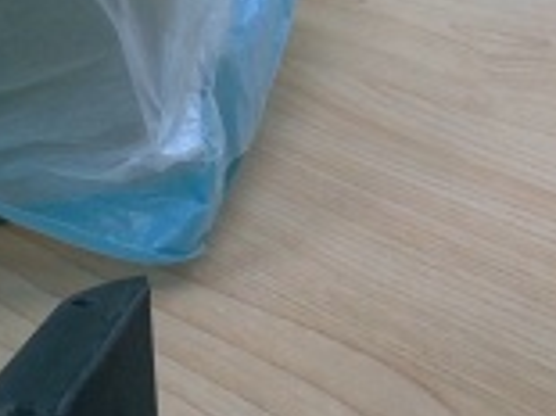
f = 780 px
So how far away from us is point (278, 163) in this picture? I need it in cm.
22.9 centimetres.
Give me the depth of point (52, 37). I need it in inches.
Around 6.3 inches.
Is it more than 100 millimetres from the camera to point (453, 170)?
yes
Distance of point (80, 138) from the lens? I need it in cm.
17.6 centimetres from the camera.
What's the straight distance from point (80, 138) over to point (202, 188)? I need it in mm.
Estimated: 29 millimetres.
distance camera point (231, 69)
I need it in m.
Looks like 0.195 metres.
